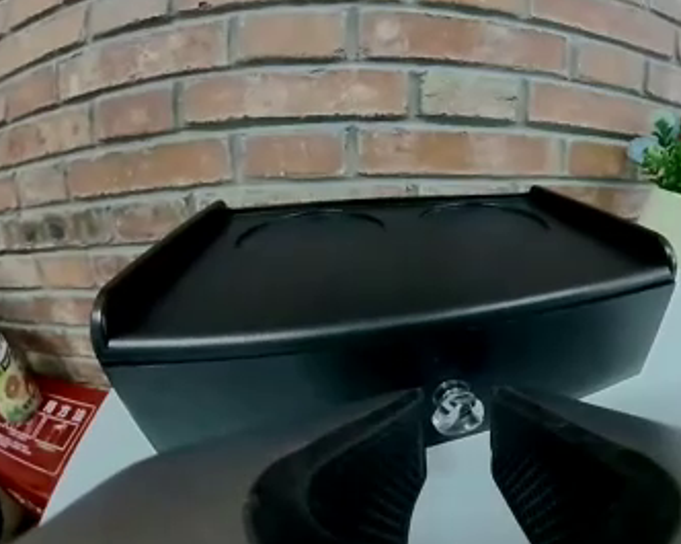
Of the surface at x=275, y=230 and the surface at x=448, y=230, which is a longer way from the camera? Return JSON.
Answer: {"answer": "surface at x=275, y=230"}
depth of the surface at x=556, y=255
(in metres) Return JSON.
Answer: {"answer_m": 0.123}
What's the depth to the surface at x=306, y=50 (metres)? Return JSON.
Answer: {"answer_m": 0.273}
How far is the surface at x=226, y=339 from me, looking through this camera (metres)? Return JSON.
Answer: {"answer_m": 0.107}
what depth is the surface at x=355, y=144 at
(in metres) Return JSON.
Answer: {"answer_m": 0.310}
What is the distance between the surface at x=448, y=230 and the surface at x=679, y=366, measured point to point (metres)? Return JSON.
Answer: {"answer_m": 0.183}
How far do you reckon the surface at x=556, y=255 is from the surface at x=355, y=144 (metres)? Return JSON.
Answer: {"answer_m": 0.243}
